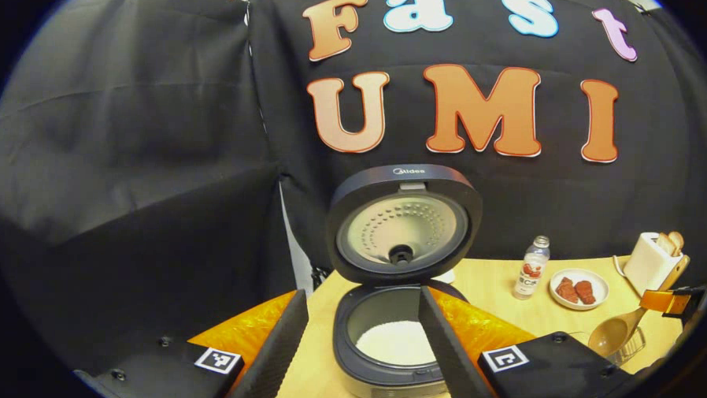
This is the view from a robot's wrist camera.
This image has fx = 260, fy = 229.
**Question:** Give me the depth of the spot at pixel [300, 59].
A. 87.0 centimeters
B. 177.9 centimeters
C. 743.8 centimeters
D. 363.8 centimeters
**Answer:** A

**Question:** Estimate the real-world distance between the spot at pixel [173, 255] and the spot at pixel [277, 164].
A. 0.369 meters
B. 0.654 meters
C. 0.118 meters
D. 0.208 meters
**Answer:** B

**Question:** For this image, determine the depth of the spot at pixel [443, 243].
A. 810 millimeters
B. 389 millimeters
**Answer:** B

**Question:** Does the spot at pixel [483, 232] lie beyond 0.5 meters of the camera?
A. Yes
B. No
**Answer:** A

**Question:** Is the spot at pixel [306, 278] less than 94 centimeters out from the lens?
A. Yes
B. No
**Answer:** B

